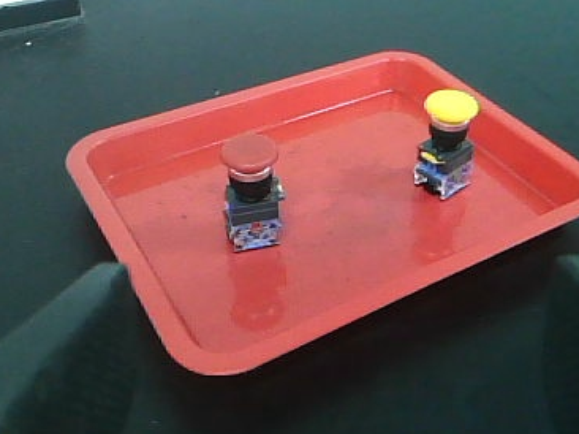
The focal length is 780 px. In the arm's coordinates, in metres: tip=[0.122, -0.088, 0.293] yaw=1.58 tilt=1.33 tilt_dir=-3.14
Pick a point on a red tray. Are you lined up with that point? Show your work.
Red tray: at (369, 238)
Going straight down, the gripper lands: below the picture
Offset right in the picture ≈ 0.032 m
Offset up in the picture ≈ 0.319 m
Picture right, in the arm's axes = (cos(yaw), sin(yaw)) = (cos(1.58), sin(1.58)) = (-0.009, 1.000)
Picture up, in the arm's axes = (-sin(yaw), cos(yaw)) = (-1.000, -0.009)
Move = offset right × picture right + offset up × picture up = 0.032 × (-0.009, 1.000) + 0.319 × (-1.000, -0.009) = (-0.319, 0.029) m
New position = tip + move = (0.122, -0.088) + (-0.319, 0.029) = (-0.197, -0.059) m
Length of the move = √((-0.319)² + 0.029²) = 0.320 m
Lined up (within 0.02 m)? 0.320 ≥ 0.02, so no
